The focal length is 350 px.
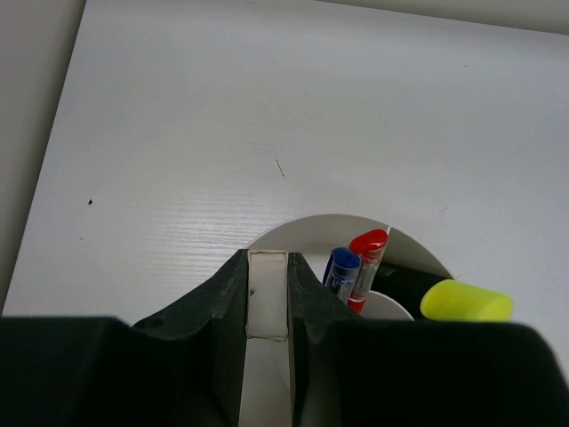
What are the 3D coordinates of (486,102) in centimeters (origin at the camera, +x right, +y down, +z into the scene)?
(20.1, -11.4, 33.6)

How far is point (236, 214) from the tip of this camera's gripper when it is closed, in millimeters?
138

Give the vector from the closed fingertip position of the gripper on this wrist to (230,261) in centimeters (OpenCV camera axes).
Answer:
(-1.3, -0.1, -2.1)

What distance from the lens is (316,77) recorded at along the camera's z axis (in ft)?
1.067

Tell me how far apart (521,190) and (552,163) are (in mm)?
48

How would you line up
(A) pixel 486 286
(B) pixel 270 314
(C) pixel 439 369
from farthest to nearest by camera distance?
1. (A) pixel 486 286
2. (B) pixel 270 314
3. (C) pixel 439 369

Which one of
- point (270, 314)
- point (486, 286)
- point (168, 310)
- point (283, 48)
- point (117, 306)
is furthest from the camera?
point (283, 48)

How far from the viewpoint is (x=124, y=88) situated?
11.94 inches

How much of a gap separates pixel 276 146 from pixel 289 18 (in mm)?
142

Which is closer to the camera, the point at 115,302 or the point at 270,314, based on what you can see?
the point at 270,314

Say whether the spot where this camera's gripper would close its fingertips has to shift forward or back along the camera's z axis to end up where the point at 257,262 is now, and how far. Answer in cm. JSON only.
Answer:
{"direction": "back", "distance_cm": 2.6}

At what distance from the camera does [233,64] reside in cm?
32.1

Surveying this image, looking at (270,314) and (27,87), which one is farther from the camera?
(27,87)

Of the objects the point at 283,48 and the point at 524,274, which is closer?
the point at 524,274

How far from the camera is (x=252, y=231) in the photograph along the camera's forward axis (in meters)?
0.280

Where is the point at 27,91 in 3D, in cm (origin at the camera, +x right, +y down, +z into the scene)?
(-20.0, -10.1, 27.1)

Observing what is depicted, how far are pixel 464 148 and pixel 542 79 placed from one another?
0.418 ft

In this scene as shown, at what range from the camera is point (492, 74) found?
34.6 cm

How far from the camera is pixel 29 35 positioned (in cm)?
27.0

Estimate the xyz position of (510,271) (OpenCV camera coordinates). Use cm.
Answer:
(19.4, 4.4, 29.1)

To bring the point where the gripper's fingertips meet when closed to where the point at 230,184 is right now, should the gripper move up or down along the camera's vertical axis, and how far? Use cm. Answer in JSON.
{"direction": "up", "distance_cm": 4.5}

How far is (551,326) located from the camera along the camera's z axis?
0.922ft

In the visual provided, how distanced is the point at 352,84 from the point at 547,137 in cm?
19.6

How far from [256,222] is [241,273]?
6.60 inches

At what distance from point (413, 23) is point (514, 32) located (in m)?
0.111

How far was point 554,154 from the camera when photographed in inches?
12.87

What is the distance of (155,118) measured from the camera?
0.298 m
